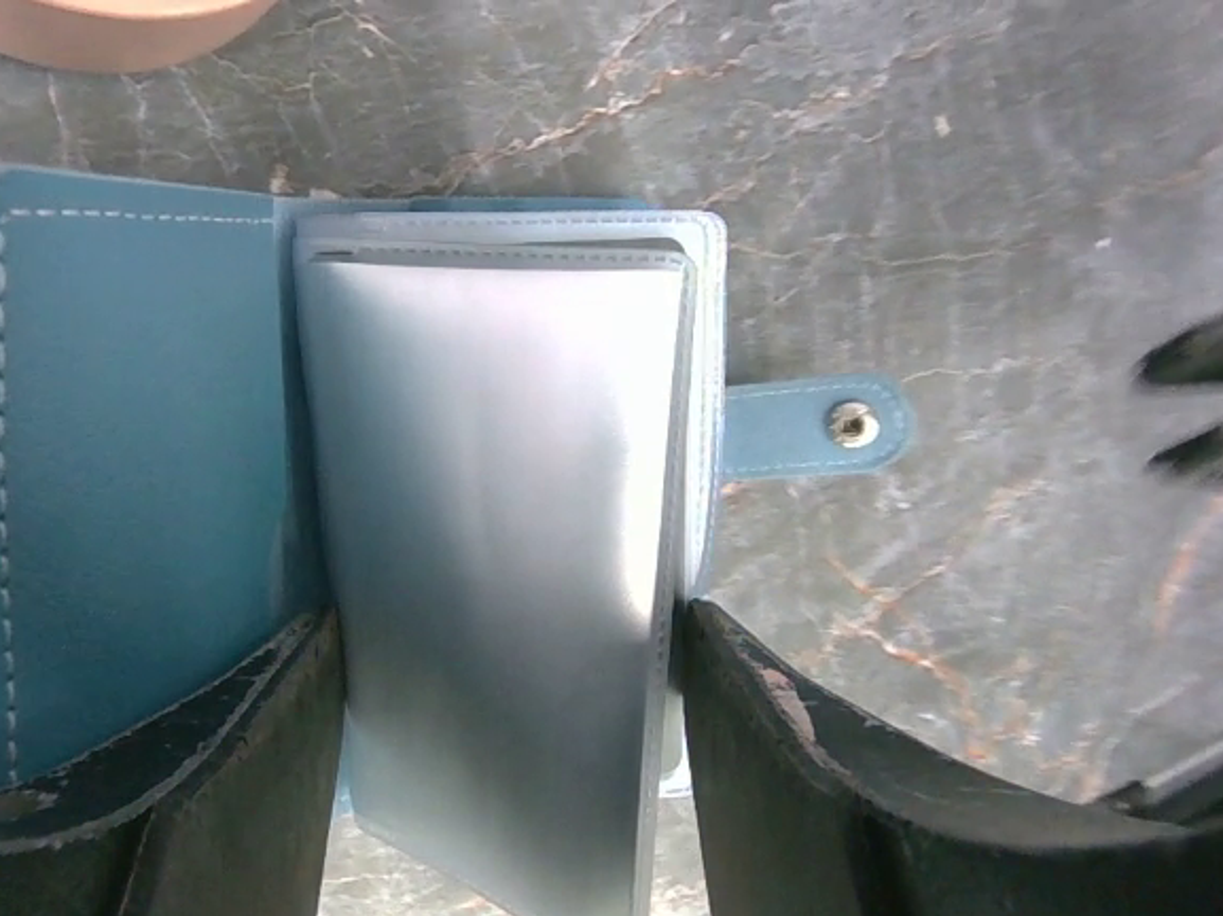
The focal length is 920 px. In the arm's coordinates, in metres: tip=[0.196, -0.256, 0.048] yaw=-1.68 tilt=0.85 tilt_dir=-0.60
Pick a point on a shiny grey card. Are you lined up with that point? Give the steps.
Shiny grey card: pixel (494, 355)
Spot straight below the gripper: (513, 626)
Gap right in the image ≈ -0.012 m
Gap up in the image ≈ 0.043 m
Image right, in the arm's axes = (cos(yaw), sin(yaw)) = (cos(-1.68), sin(-1.68)) = (-0.109, -0.994)
Image up, in the arm's axes = (-sin(yaw), cos(yaw)) = (0.994, -0.109)
Move = gap right × image right + gap up × image up = -0.012 × (-0.109, -0.994) + 0.043 × (0.994, -0.109) = (0.044, 0.007) m
Target = tip + move = (0.196, -0.256) + (0.044, 0.007) = (0.240, -0.249) m
Length of the move = √(0.044² + 0.007²) = 0.045 m
Lined up (within 0.02 m)? 0.045 ≥ 0.02, so no
